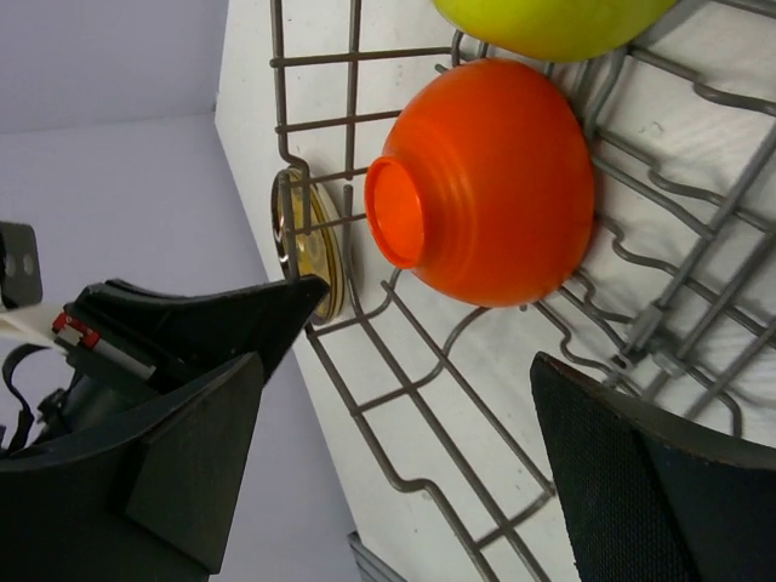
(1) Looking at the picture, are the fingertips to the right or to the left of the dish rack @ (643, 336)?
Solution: Left.
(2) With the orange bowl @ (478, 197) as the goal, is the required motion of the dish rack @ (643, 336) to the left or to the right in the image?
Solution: Left.
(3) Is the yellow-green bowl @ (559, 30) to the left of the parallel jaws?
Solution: No.
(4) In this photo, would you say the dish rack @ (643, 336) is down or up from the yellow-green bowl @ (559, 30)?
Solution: Down.
